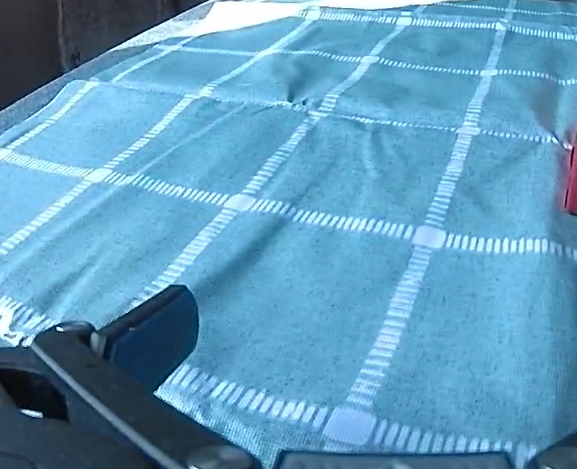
Give me the depth of the spot at x=404, y=436. I need it in millimeters.

approx. 165 millimetres

Distance of the spot at x=443, y=267 from the lens? I need it in millimeters.

approx. 231 millimetres

Is the spot at x=318, y=124 at less than 800 millimetres from the camera? Yes or no?

yes

I want to know how far the spot at x=527, y=225 is from the camera. I need it in millimeters.

approx. 244 millimetres

The spot at x=376, y=276 or the spot at x=195, y=380, farther from camera?

the spot at x=376, y=276

